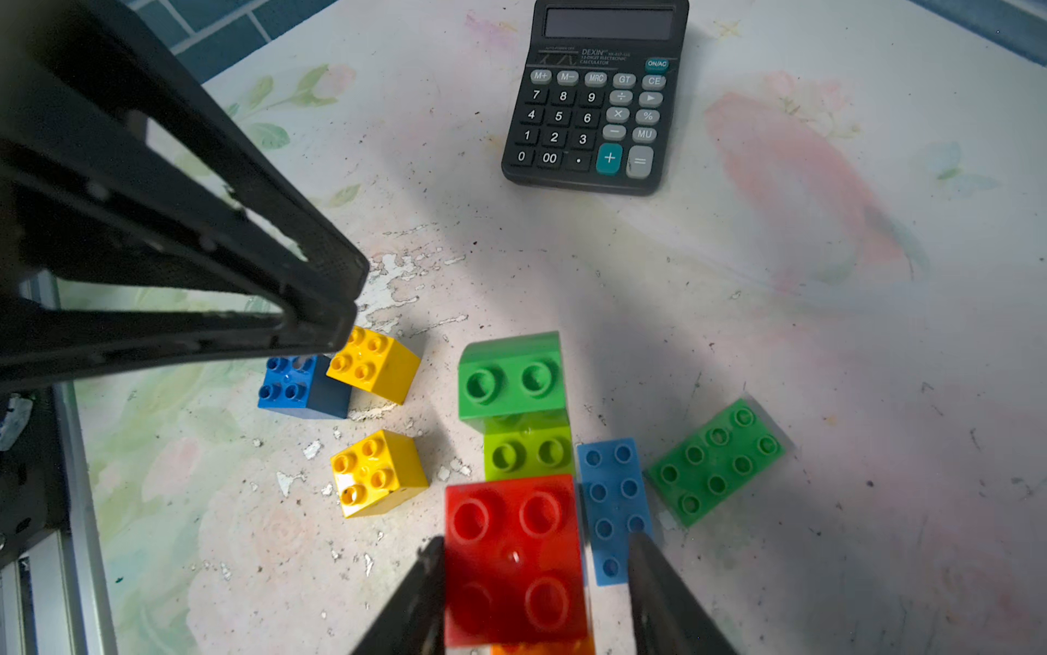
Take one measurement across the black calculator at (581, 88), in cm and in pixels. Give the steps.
Physical size ≈ 11.9 cm
Edge pixels: (522, 79), (673, 102)
Size in the image = √((673 − 522)² + (102 − 79)²) = 153 px
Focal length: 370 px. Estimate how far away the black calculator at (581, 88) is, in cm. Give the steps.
Depth = focal length × physical size ÷ size in the image = 370 × 11.9 ÷ 153 = 28.8 cm
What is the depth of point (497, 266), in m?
0.273
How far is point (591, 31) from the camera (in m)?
0.292
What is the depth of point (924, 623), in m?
0.176
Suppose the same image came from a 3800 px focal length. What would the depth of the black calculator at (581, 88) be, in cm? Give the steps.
Depth = focal length × physical size ÷ size in the image = 3800 × 11.9 ÷ 153 = 295.6 cm
